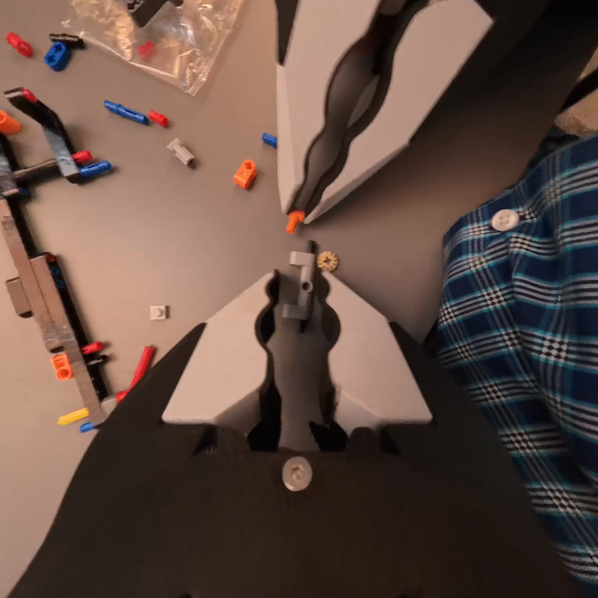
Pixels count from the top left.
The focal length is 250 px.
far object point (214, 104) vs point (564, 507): point (214, 104)
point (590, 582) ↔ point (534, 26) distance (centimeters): 30.6
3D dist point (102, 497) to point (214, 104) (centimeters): 19.2
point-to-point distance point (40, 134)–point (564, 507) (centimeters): 31.1
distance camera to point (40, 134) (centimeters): 14.7
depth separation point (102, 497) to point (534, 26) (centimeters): 12.3
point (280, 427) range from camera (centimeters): 15.2
